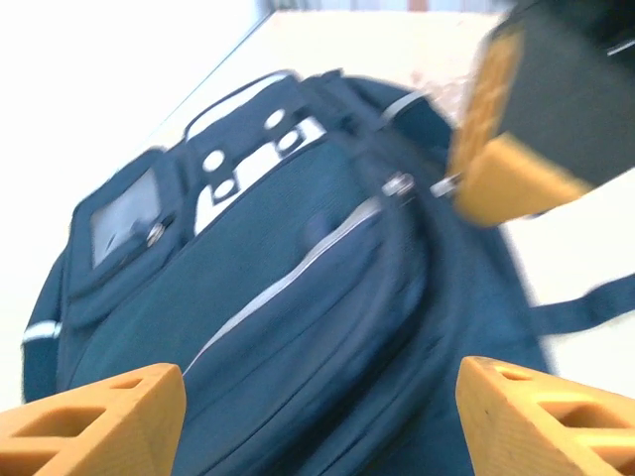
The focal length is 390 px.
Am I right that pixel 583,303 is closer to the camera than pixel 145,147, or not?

Yes

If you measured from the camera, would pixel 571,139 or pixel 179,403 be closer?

Pixel 179,403, I think.

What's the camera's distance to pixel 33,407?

Close to 2.8 inches.

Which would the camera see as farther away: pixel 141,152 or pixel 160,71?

Pixel 160,71 is deeper.

